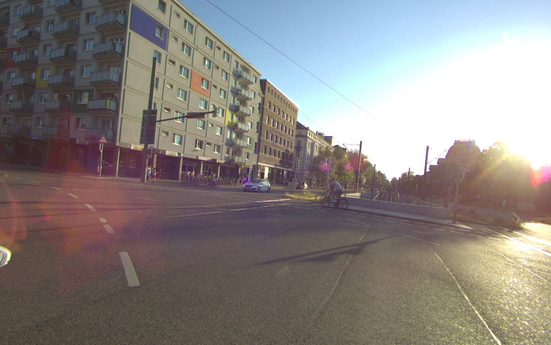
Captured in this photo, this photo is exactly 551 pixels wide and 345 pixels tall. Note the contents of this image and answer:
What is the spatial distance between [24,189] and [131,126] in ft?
71.2

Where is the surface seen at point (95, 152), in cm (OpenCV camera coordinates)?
(-1980, -289, 3087)

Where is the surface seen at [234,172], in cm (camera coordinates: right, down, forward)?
(-771, -146, 5167)

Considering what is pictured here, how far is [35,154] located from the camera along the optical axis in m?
35.5

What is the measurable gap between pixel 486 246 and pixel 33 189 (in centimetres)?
1615

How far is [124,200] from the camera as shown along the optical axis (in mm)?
10266

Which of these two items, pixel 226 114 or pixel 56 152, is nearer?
pixel 56 152

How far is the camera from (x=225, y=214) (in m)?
9.63

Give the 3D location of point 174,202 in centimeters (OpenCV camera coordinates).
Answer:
(-411, 87, 1140)

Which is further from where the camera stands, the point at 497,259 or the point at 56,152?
the point at 56,152

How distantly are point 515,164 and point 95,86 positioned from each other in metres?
94.1

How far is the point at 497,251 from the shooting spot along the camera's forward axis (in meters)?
8.71

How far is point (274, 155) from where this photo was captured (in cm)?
6555

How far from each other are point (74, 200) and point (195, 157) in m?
31.9

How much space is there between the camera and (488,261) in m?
7.02

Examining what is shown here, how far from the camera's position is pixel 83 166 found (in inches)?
1312

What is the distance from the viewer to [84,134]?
2928cm

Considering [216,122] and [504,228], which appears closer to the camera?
[504,228]

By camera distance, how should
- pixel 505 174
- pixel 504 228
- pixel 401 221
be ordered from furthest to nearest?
1. pixel 505 174
2. pixel 504 228
3. pixel 401 221

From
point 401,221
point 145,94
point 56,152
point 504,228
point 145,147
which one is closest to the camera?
point 401,221

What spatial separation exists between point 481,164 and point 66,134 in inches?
3721

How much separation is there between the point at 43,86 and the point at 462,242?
43363 millimetres

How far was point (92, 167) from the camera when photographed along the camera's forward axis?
1052 inches
